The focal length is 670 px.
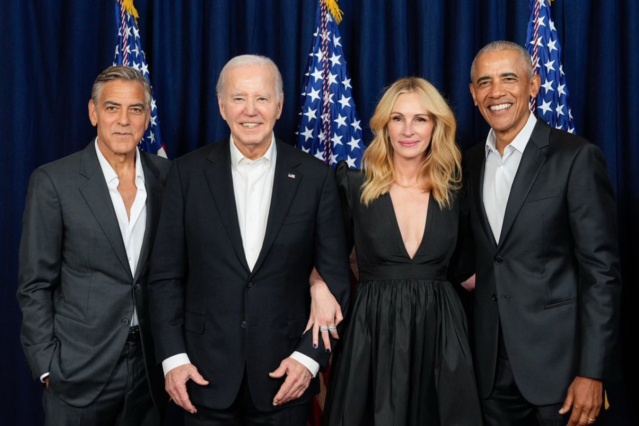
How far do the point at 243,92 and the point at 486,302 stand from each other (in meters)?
1.19

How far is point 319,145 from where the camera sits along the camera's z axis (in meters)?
3.47

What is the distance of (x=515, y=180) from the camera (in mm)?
2426

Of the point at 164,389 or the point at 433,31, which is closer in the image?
the point at 164,389

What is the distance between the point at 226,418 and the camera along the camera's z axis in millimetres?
2361

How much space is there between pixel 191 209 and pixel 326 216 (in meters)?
0.49

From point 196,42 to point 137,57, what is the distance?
33 centimetres

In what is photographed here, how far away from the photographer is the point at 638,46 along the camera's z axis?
10.7ft

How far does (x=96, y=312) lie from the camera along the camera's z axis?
2473 millimetres

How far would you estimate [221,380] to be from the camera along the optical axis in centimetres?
234

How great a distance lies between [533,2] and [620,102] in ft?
2.17

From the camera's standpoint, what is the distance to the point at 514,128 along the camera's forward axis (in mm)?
2570

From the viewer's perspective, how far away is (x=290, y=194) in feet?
7.93

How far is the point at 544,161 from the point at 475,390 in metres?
0.87

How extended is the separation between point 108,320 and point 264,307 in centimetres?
61

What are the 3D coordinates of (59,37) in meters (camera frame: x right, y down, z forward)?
(-1.43, -0.97, 3.67)

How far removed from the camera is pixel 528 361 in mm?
2381

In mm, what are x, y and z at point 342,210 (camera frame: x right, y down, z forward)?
(89, -11, 2625)

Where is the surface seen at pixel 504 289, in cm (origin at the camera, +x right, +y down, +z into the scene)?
(67, 28, 241)

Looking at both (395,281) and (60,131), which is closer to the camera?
(395,281)

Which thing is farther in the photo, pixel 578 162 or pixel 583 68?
pixel 583 68
